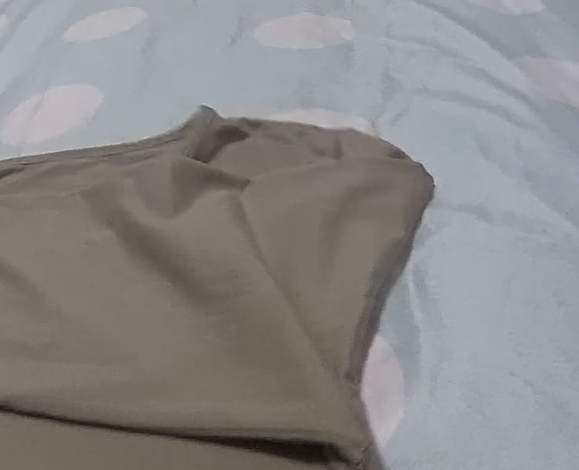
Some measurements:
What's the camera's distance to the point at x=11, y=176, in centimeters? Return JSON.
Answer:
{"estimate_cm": 30.5}
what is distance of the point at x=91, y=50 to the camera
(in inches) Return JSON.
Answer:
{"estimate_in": 16.9}
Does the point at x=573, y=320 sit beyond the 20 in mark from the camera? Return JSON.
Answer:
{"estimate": false}
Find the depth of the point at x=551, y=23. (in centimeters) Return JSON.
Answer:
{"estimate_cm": 41.8}
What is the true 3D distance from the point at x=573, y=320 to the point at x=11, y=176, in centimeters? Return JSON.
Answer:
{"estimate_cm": 28.9}
